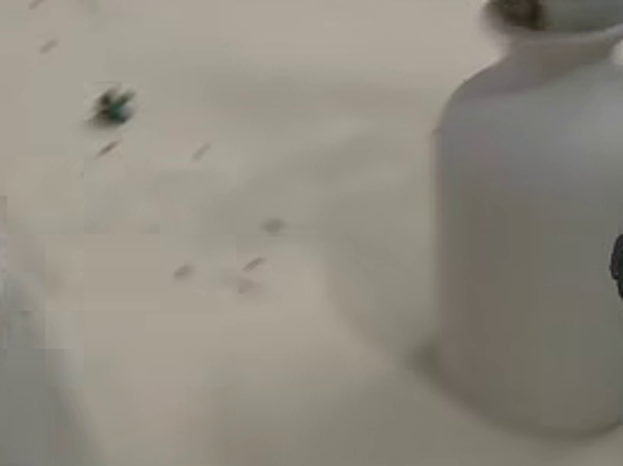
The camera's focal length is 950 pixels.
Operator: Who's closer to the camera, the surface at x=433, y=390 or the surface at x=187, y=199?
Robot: surface at x=433, y=390
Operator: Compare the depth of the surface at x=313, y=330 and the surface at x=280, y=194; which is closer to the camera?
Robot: surface at x=313, y=330
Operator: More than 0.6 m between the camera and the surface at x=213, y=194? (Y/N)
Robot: N
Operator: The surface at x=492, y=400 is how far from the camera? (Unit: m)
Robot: 0.31
